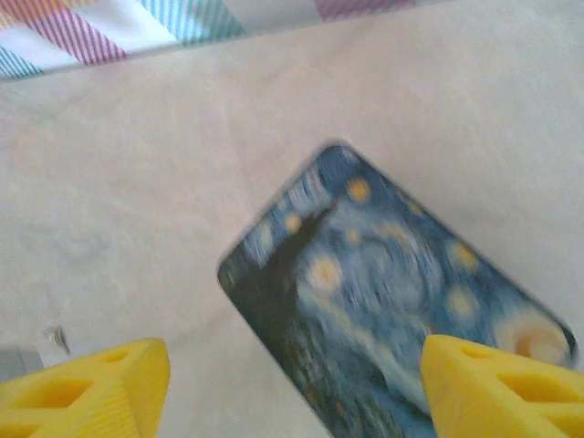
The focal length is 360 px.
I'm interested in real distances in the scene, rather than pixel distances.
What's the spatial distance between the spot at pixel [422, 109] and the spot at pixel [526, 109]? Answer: Approx. 0.071 metres
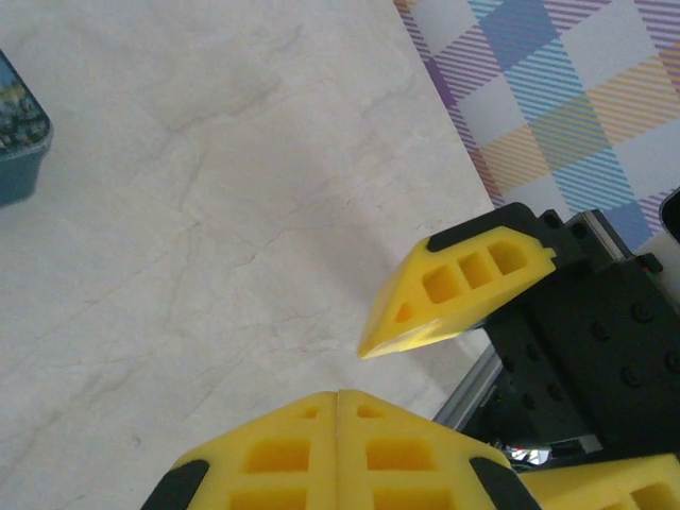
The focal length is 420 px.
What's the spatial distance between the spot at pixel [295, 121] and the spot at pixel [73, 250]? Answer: Approx. 0.252 metres
